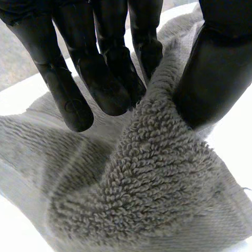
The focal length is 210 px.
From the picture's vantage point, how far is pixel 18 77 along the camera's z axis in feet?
2.149

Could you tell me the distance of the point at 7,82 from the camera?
0.641 m

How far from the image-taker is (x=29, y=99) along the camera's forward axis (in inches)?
20.74

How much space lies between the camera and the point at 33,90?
566mm

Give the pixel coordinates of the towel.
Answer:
(150,178)

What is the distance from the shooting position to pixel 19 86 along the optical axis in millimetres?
619

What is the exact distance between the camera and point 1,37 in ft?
1.991

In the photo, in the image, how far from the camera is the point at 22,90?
592 mm
